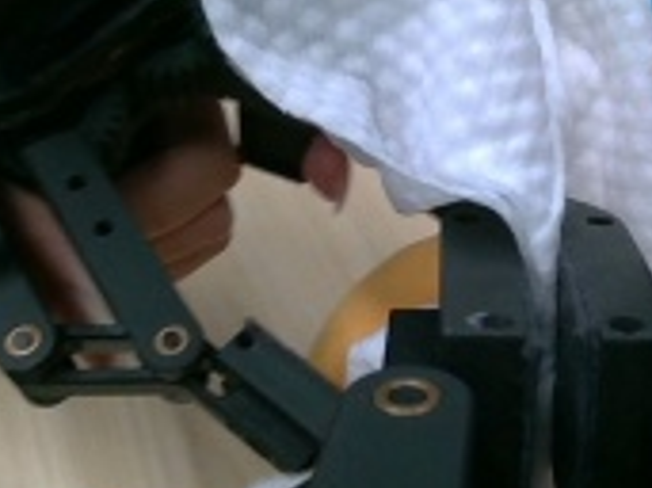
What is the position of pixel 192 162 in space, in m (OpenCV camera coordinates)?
(-0.031, -0.020, 0.204)

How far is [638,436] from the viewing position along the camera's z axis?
0.07m

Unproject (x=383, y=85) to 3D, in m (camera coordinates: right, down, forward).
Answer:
(0.007, -0.019, 0.100)

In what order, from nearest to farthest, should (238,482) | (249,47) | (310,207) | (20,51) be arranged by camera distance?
(249,47)
(20,51)
(238,482)
(310,207)

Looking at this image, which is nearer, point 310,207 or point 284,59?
point 284,59

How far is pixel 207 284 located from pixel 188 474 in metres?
0.07

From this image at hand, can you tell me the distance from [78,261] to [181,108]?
2.41 inches

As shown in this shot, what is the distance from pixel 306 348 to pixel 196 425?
0.04 meters

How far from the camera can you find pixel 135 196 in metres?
0.20

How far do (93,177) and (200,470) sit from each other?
0.403ft

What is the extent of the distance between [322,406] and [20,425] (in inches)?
6.26

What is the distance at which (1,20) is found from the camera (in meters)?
0.16

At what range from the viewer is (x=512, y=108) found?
0.300 ft

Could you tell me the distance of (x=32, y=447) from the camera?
0.855 feet

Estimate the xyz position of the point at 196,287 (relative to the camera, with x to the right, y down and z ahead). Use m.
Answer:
(-0.044, 0.015, 0.303)

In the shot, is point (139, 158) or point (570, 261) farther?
point (139, 158)

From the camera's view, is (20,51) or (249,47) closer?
(249,47)

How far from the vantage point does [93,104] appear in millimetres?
167

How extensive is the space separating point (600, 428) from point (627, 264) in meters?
0.02

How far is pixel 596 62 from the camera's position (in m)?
0.12

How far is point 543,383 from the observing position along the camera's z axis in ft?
0.28

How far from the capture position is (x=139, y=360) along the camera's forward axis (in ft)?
0.47

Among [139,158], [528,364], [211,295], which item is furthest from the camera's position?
[211,295]
